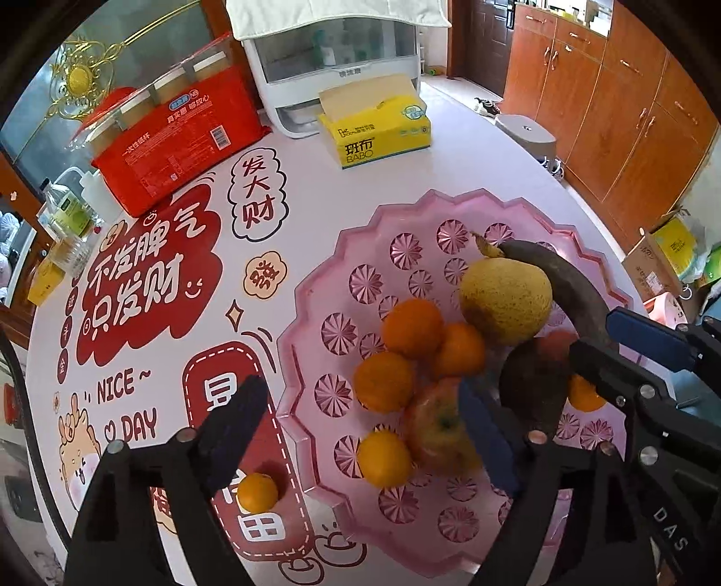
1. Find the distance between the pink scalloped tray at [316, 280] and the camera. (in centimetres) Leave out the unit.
18.4
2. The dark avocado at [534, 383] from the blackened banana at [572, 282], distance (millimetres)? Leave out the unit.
82
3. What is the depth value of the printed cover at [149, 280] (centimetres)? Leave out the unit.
29.8
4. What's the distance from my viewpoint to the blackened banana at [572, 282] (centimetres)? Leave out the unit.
16.1
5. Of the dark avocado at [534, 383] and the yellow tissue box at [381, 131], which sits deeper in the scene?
yellow tissue box
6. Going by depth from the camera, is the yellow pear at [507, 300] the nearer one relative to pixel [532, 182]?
Yes
